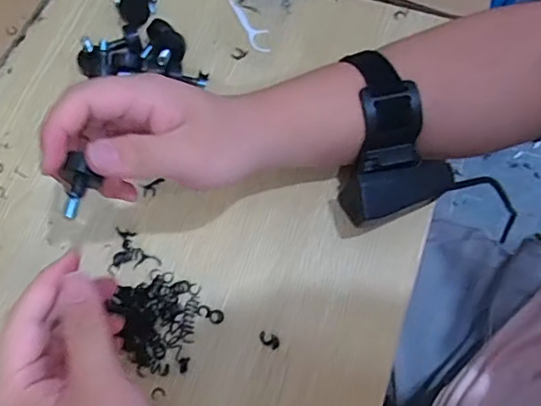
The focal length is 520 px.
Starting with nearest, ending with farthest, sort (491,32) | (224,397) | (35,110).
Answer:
(224,397)
(491,32)
(35,110)

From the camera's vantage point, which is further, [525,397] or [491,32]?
[525,397]

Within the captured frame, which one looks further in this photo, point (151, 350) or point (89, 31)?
point (89, 31)

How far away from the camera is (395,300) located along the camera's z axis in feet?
1.149

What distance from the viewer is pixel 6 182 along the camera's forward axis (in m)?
0.373

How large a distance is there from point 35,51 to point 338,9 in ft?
0.852

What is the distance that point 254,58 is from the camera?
431 millimetres

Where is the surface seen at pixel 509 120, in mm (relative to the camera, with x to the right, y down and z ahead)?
(154, -54, 367)

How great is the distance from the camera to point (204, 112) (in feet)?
0.929

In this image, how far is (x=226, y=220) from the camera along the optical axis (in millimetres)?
371

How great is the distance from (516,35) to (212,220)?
0.229 metres

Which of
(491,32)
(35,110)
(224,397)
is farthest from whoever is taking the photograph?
(35,110)

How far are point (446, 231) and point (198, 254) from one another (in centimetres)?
29.8

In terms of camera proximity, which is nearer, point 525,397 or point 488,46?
point 488,46

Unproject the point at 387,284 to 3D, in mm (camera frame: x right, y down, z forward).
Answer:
(76, 54, 357)

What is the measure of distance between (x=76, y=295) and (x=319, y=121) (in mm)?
178

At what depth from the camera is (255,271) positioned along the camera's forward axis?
14.09 inches

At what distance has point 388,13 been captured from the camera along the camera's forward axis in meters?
0.453

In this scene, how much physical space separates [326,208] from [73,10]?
11.02 inches

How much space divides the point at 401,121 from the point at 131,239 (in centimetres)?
19.7

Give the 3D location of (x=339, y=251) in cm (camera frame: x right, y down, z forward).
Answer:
(4.6, 3.4, 36.7)

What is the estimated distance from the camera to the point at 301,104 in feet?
1.056

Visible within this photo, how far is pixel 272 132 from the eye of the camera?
310 millimetres
